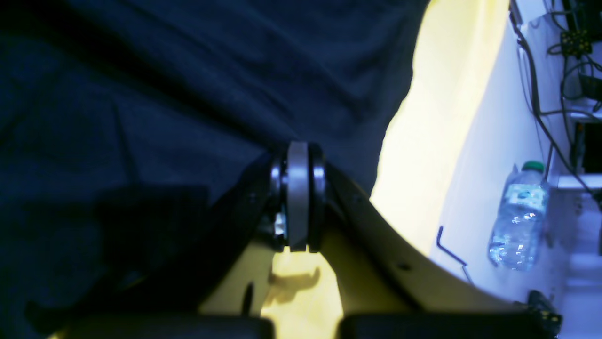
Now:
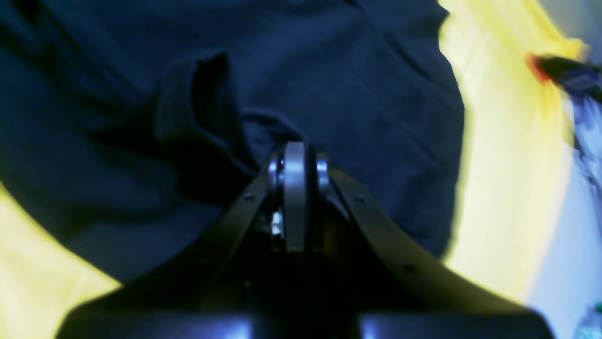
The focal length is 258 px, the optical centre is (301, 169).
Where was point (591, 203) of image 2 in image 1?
[520, 66]
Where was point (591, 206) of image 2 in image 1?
[520, 69]
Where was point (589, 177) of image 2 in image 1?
[521, 39]
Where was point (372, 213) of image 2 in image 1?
on the gripper
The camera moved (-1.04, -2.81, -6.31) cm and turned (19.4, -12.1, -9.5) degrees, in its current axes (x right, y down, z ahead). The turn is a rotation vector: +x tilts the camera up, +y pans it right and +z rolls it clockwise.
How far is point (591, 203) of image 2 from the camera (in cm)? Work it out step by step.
Match in image 1: (520, 66)
Lens distortion: too large to triangulate
Estimated depth ~ 52.4 cm
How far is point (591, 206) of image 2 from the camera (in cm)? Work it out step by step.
Match in image 1: (520, 69)
Lens distortion: too large to triangulate
Estimated depth ~ 52.1 cm
